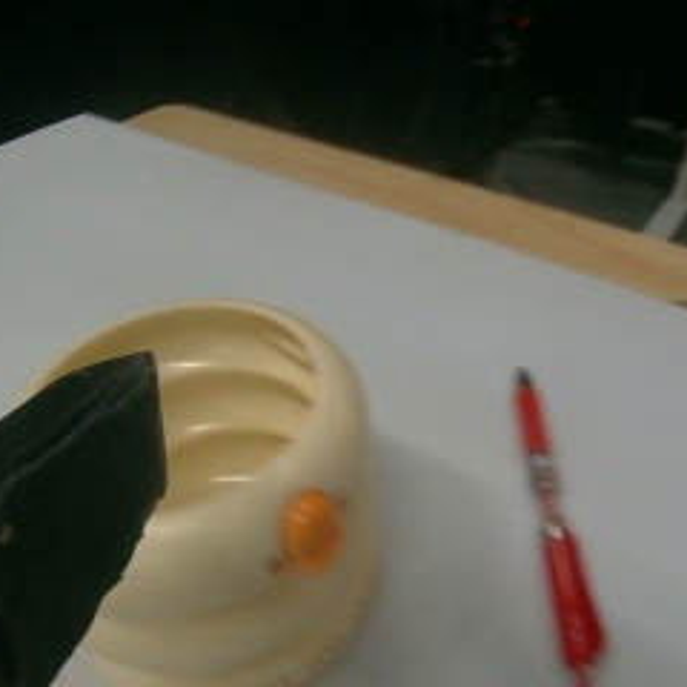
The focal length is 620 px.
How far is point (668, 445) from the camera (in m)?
0.278
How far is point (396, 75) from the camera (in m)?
1.510
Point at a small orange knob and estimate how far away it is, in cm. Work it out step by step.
Pixel: (316, 528)
Opposite edges: (307, 569), (317, 490)
Apparent span = √((317 - 307)² + (569 - 490)²) = 80 px
True span ≈ 1.9 cm
Depth = focal length · true span / apparent span = 620 · 1.9 / 80 = 14.7 cm
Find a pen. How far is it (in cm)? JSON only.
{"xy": [548, 522], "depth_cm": 24.0}
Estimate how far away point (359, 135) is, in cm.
163.9
